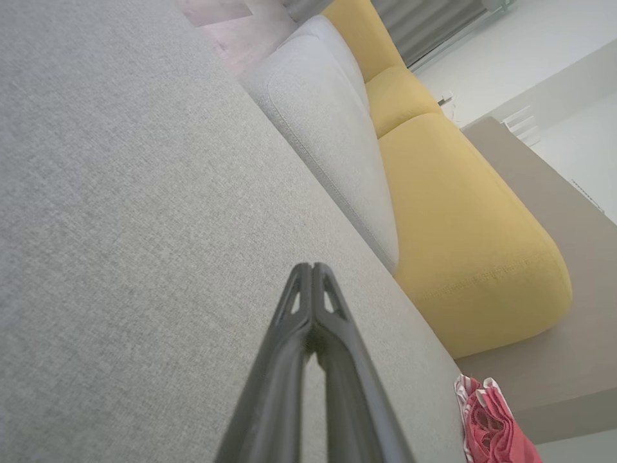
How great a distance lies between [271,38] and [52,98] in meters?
2.364

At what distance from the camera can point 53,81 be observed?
0.175 m

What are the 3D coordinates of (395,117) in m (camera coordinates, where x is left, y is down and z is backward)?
(-0.468, -0.614, -1.711)

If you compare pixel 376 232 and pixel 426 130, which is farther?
pixel 426 130

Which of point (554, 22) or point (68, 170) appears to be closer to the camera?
point (68, 170)

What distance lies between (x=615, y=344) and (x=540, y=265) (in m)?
0.293

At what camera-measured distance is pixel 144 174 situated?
0.641ft

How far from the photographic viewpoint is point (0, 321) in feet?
0.373

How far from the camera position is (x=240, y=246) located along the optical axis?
23.4cm

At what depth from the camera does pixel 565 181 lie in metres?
1.141

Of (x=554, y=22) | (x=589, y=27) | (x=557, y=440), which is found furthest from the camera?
(x=554, y=22)

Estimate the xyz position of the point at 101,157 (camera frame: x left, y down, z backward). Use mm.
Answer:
(117, -42, -176)

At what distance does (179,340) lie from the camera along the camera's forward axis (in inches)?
6.50

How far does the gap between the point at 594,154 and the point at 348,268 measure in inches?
69.51

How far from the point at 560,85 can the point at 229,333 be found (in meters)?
2.205

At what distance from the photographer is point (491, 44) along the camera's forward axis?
7.979 ft

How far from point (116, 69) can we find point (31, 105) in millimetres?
80

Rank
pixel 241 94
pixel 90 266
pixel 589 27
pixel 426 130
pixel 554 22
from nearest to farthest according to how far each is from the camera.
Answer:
pixel 90 266 → pixel 241 94 → pixel 426 130 → pixel 589 27 → pixel 554 22

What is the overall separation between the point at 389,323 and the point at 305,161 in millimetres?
364

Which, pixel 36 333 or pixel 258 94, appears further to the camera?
pixel 258 94

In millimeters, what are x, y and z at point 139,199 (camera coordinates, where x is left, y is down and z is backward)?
(99, -19, -184)

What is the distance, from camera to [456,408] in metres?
0.470

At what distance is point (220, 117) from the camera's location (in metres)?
0.305
